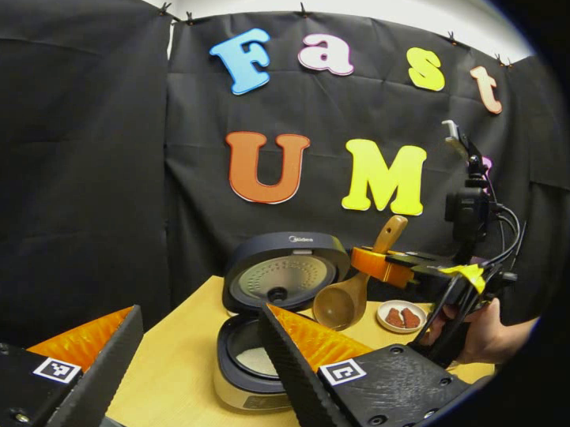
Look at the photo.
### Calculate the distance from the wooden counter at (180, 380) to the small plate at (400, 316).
26.1 inches

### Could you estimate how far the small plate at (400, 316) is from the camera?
27.5 inches

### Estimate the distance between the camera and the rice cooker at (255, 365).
17.6 inches

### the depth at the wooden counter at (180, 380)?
14.2 inches

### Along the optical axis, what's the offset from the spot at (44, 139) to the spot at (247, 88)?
18.5 inches

